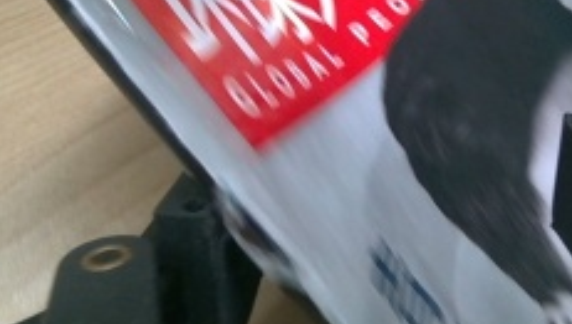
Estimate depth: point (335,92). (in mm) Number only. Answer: 130
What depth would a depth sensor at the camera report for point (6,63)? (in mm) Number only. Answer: 162
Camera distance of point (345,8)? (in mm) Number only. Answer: 144
